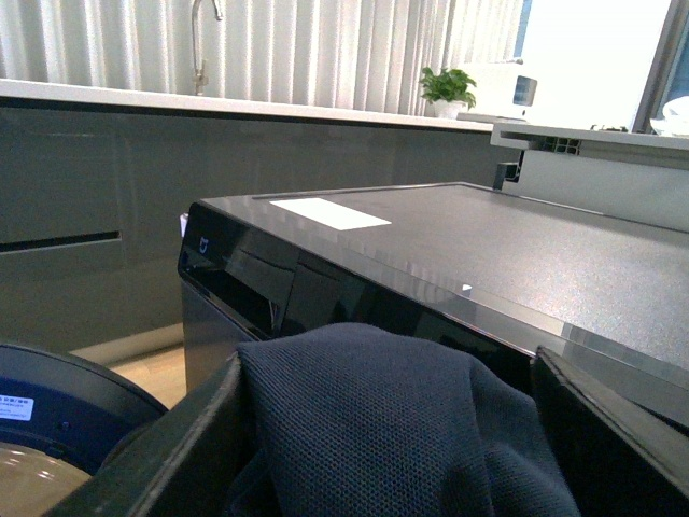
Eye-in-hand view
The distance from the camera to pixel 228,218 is 42.9 centimetres.
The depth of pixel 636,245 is 47.3 centimetres.
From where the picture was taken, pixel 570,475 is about 8.4 centimetres away.
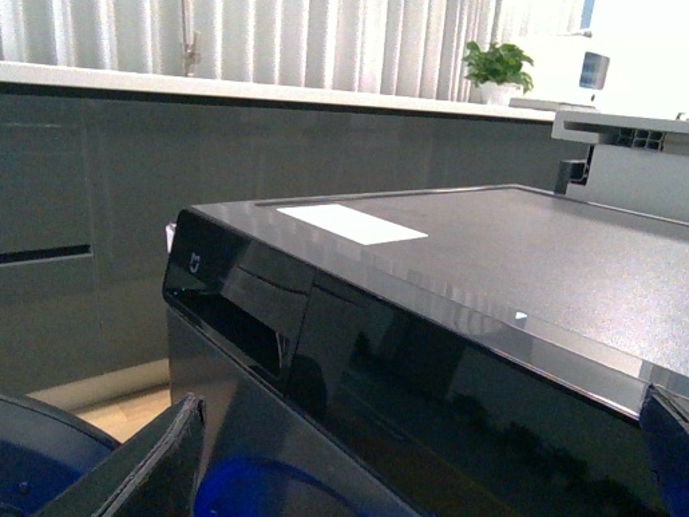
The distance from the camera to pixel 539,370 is 22.3 centimetres.
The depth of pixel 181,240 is 47.7 centimetres.
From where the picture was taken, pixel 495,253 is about 42.3 centimetres away.
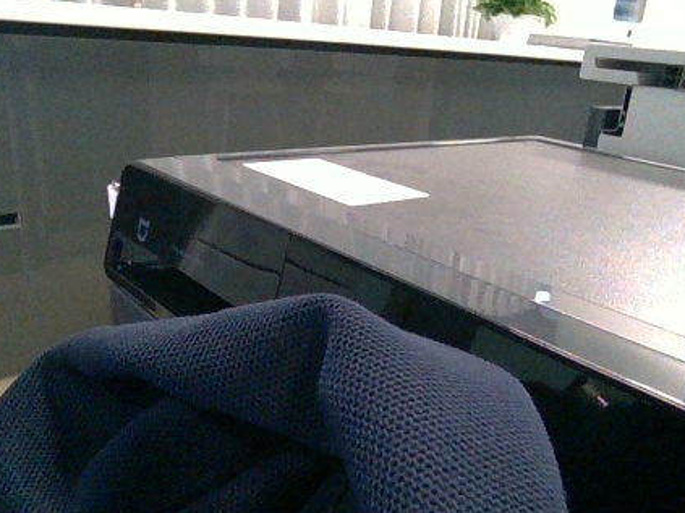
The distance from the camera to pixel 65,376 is 10.9 centimetres.
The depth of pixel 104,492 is 9.9 centimetres.
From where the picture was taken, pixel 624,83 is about 73.0 centimetres away.
